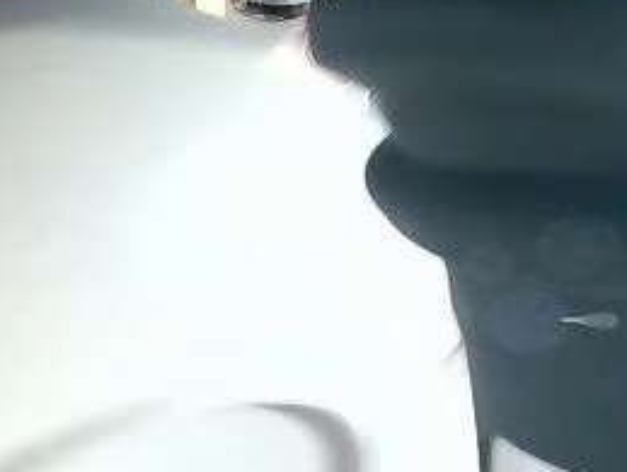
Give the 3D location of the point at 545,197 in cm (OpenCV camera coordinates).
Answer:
(1.8, -0.3, 6.4)

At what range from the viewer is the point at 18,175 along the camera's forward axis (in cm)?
9.2

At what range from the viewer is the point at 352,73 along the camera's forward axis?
0.067 metres

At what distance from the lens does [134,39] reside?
3.74 inches

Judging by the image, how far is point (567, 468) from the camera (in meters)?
0.074

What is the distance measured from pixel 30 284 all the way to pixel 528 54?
0.065 meters

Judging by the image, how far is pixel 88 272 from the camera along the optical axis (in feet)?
0.322

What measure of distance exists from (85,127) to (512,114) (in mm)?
55

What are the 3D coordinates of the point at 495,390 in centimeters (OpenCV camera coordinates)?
(1.7, 1.5, 7.5)

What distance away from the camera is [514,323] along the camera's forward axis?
70 mm

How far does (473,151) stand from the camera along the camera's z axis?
2.56 inches

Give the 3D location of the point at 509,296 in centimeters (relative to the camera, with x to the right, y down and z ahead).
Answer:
(1.7, 0.5, 6.8)

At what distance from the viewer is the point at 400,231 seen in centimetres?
7.2

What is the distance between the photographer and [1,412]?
3.70 inches
